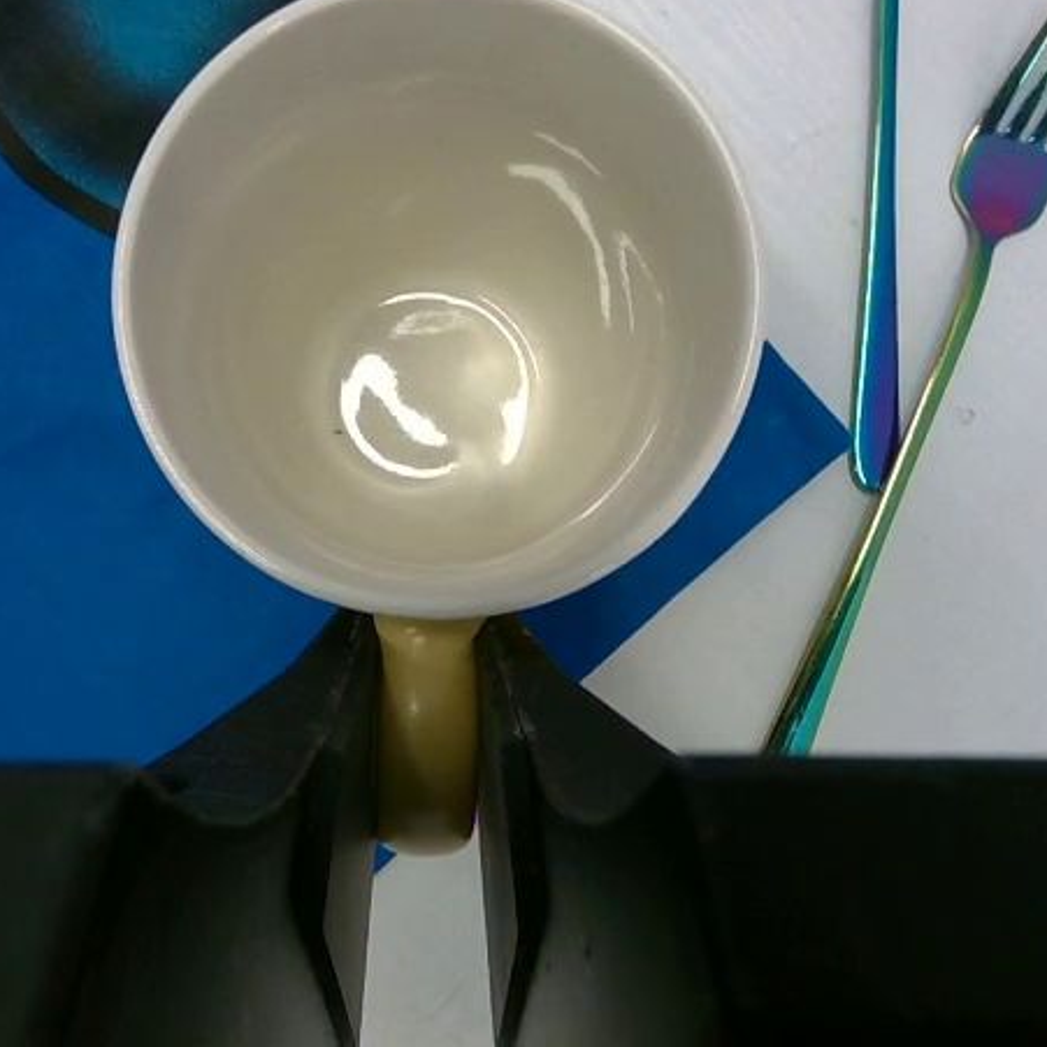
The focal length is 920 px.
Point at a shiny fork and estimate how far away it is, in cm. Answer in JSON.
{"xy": [1024, 135], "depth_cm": 21.5}
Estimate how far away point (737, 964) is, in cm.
3.0
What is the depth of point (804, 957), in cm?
2.9
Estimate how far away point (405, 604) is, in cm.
11.1
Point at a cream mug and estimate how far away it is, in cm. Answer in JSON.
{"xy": [437, 268], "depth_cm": 14.7}
